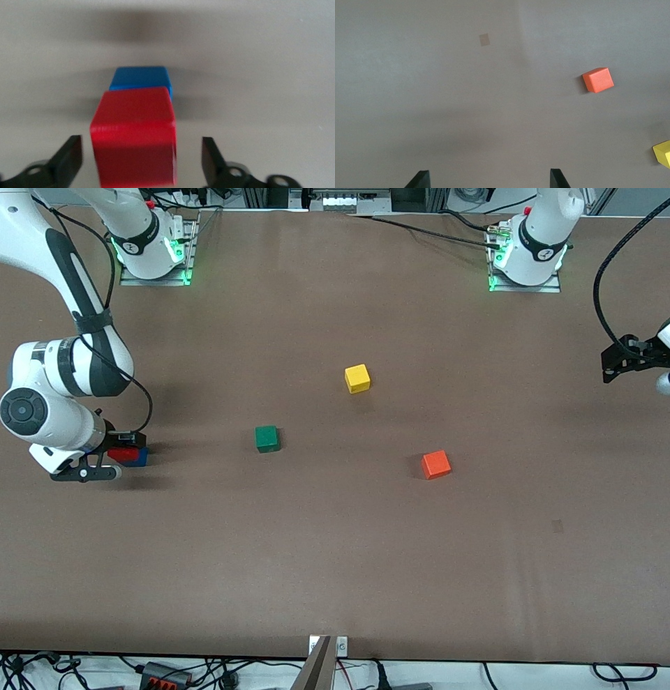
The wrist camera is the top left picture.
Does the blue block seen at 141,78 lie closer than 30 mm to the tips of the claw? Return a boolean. False
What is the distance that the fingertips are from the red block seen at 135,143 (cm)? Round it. The gap is 4 cm.
